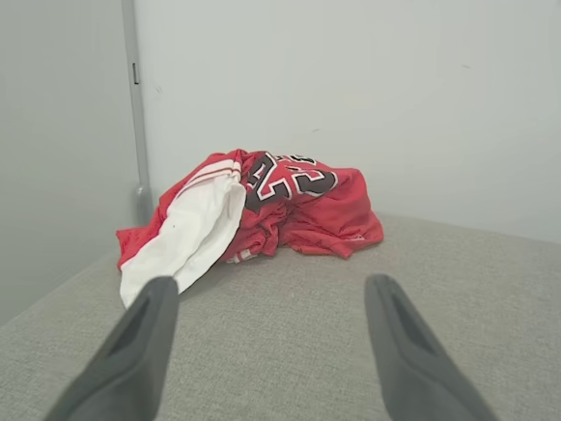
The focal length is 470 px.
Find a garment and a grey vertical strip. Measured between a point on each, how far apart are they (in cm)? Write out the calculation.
Garment: pixel (172, 248), depth ≈ 38.3 cm
Grey vertical strip: pixel (142, 171), depth ≈ 92.4 cm
Gap in the image plane ≈ 25.0 cm
Depth gap = 92.4 - 38.3 = 54.1 cm
Straight-line distance = √(gap in the image plane² + depth gap²) = √(25.0² + 54.1²) = 59.6 cm
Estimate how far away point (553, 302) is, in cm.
38.3
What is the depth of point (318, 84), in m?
0.746
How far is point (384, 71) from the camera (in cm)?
70.3
